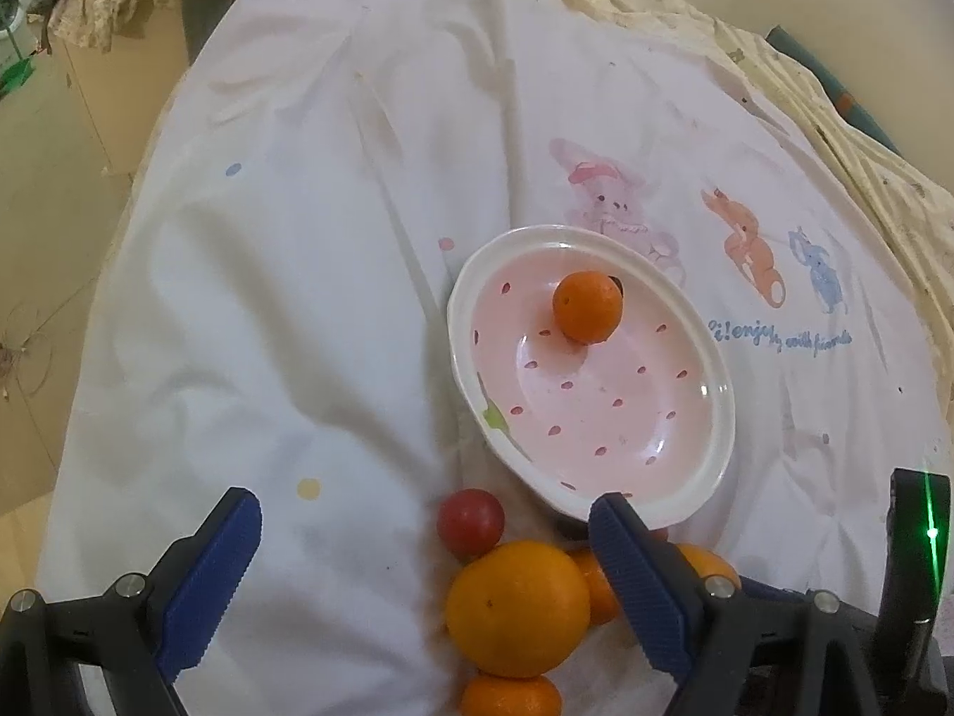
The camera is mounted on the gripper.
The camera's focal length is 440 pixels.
What's the 3D distance the white cloth located at (x=384, y=106) to the red cherry tomato located at (x=469, y=520) (inches)?
I'd say 11.7 inches.
How wide does the hand have to open to take the red cherry tomato located at (x=469, y=520) (inches)?
Approximately 1.2 inches.
Out of the red cherry tomato located at (x=469, y=520) and the white cloth located at (x=384, y=106), which one is the farther away?
Looks like the white cloth.
